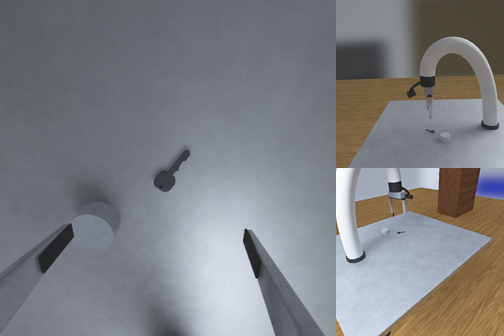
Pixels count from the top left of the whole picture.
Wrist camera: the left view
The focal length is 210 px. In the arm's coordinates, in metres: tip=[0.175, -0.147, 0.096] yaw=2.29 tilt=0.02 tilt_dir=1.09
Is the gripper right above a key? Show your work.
Key: pixel (168, 176)
Where the gripper would land: (171, 171)
Gap right in the image: about -0.003 m
Gap up in the image: about -0.005 m
Image right, in the arm's axes = (cos(yaw), sin(yaw)) = (cos(2.29), sin(2.29)) = (-0.659, 0.752)
Image up, in the arm's axes = (-sin(yaw), cos(yaw)) = (-0.752, -0.659)
Move = gap right * image right + gap up * image up = -0.003 * (-0.659, 0.752) + (-0.005) * (-0.752, -0.659) = (0.006, 0.001) m
New position = tip + move = (0.175, -0.147) + (0.006, 0.001) = (0.181, -0.146) m
Length of the move = sqrt(0.006^2 + 0.001^2) = 0.006 m
Lined up (within 0.02 m)? 0.006 < 0.02, so yes
